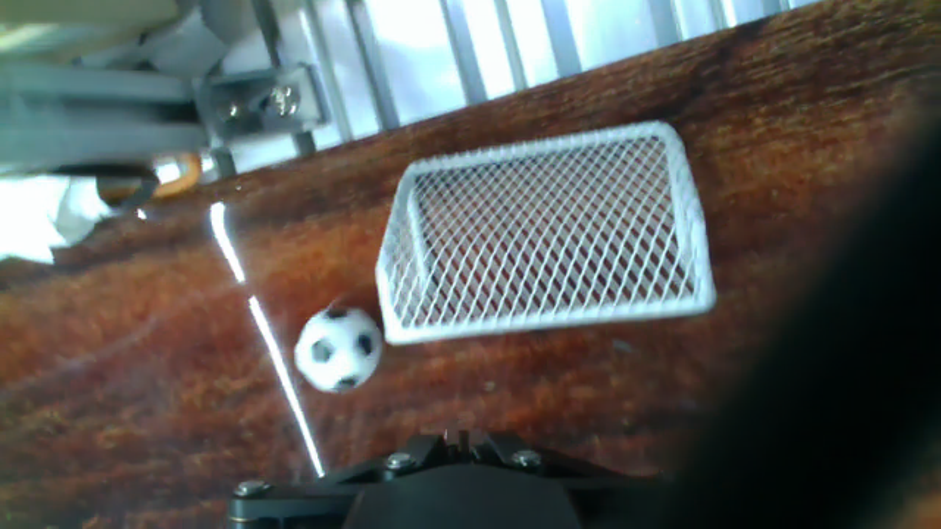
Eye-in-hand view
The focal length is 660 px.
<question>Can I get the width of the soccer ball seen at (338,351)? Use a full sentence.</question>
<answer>For the soccer ball seen at (338,351), the width is 38 mm.</answer>
